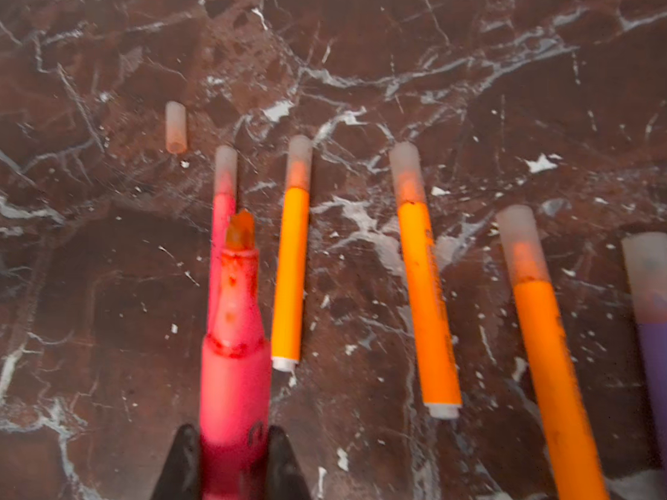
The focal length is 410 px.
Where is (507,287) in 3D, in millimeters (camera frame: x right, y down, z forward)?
(81, 16, 231)

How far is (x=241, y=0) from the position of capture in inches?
12.90

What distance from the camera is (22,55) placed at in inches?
14.55

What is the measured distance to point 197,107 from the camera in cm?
30.0

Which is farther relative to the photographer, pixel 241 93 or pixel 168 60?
pixel 168 60

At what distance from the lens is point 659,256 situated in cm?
21.6

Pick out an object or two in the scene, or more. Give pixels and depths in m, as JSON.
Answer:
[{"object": "uncapped red-pink pen", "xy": [235, 379], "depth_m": 0.080}]

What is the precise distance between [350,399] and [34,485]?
0.675ft

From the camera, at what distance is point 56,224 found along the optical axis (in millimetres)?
290

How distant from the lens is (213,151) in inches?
11.22

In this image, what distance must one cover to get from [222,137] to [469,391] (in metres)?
0.209

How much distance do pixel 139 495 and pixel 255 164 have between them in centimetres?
20.2

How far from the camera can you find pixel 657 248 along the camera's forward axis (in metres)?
0.217

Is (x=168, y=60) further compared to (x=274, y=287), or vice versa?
(x=168, y=60)

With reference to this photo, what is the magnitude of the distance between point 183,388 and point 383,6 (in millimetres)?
279

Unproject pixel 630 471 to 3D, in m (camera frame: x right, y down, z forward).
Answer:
(0.111, 0.080, 0.205)

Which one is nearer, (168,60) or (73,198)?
(73,198)

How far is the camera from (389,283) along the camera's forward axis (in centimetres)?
23.9
